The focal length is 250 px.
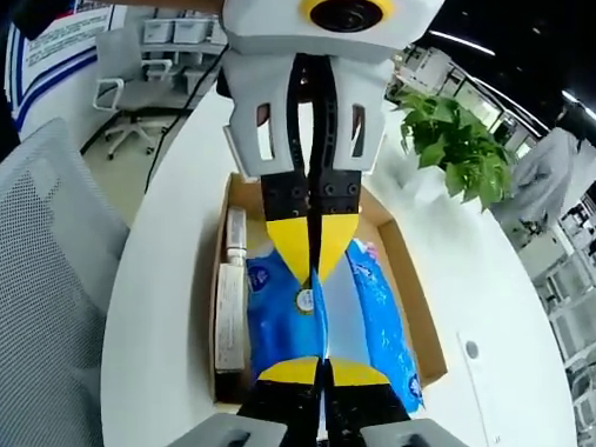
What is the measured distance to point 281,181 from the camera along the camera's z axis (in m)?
0.116

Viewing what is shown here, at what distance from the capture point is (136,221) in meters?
0.337

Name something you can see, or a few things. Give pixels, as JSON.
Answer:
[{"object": "chair", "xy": [31, 293]}]

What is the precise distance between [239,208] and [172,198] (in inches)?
5.13

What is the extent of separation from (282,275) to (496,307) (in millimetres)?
616

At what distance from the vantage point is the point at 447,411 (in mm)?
253

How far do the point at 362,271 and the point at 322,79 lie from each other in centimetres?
11.6

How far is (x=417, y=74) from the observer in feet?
17.089

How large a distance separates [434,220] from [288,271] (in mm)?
594

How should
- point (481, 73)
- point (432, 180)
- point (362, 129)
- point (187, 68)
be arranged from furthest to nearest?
1. point (481, 73)
2. point (187, 68)
3. point (432, 180)
4. point (362, 129)

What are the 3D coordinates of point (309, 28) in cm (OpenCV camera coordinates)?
(0.2, -7.2, 7.1)

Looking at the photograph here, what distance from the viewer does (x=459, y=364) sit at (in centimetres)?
32.0

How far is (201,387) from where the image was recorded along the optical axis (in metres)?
0.218

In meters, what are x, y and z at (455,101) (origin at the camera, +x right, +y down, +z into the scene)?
(0.370, -0.307, 0.462)

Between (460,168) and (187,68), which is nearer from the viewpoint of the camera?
(460,168)

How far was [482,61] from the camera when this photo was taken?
145.75 inches

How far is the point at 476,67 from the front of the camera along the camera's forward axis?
4.050 m

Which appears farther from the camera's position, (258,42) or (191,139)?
(191,139)
